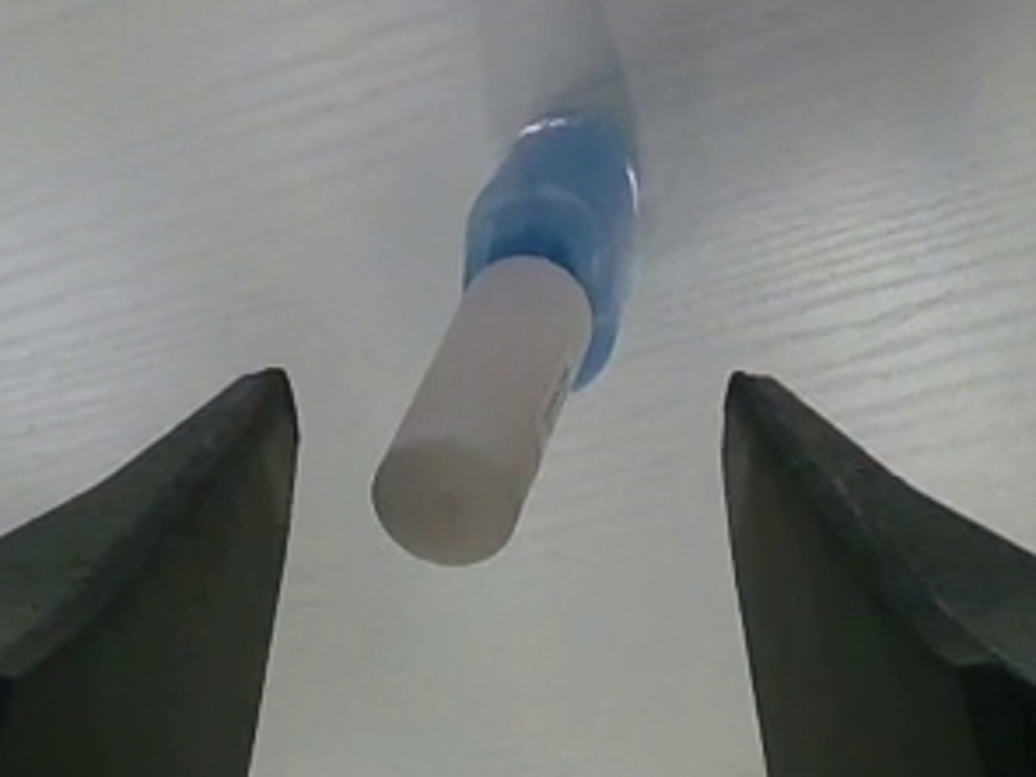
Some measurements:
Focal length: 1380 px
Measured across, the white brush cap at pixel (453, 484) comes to 1.4 centimeters.
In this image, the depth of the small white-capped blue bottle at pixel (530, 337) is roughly 15.2 centimeters.
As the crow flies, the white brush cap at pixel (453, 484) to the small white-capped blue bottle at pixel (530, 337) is 2.6 centimeters.
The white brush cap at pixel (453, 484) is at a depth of 13.0 centimeters.
